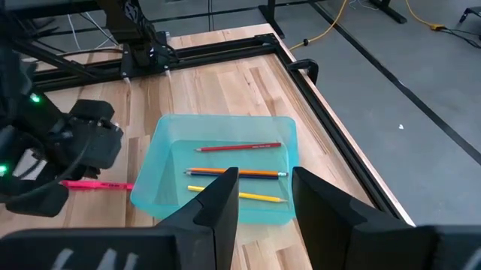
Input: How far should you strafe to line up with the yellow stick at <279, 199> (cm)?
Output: Right 4.7 centimetres.
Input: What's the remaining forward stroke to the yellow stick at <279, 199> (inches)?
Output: About 10.2 inches.
